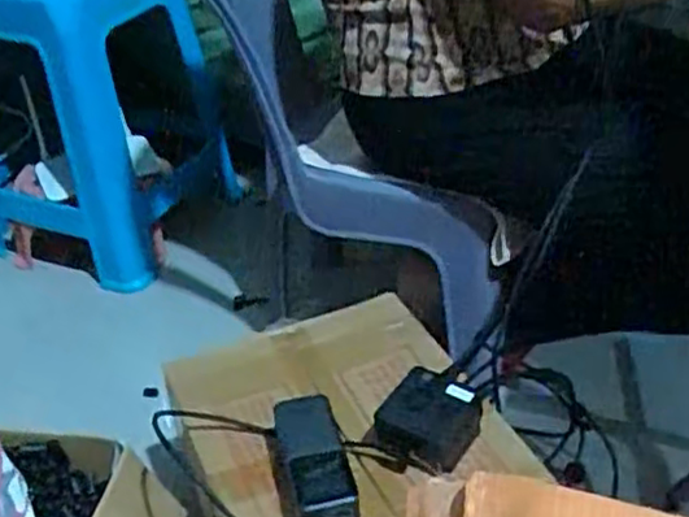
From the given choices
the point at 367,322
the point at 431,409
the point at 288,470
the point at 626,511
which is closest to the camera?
the point at 626,511

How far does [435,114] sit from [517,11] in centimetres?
14.5

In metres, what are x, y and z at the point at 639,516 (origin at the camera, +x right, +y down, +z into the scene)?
(0.122, 0.107, 0.351)

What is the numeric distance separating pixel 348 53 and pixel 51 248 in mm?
728

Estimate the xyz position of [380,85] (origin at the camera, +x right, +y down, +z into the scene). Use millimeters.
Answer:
(38, -181, 861)

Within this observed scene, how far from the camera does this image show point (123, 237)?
1.263 metres

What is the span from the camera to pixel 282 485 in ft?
2.304

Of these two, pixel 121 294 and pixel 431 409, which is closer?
pixel 431 409

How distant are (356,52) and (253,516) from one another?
477 mm

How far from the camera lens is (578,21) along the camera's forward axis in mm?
823

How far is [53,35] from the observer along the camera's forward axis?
3.798 ft

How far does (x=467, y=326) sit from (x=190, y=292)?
19.19 inches

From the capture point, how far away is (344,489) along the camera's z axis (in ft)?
2.252

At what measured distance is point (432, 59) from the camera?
2.737ft

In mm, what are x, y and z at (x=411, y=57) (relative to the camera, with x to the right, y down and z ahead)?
(67, -201, 825)

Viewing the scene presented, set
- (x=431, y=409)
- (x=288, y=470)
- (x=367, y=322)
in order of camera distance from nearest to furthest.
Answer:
(x=288, y=470)
(x=431, y=409)
(x=367, y=322)

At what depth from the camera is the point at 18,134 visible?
51.19 inches

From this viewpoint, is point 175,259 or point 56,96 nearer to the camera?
point 56,96

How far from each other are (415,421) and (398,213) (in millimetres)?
250

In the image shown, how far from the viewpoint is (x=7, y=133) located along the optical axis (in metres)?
1.306

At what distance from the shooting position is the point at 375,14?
0.854 m

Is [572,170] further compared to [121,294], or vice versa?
[121,294]

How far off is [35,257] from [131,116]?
0.316 meters
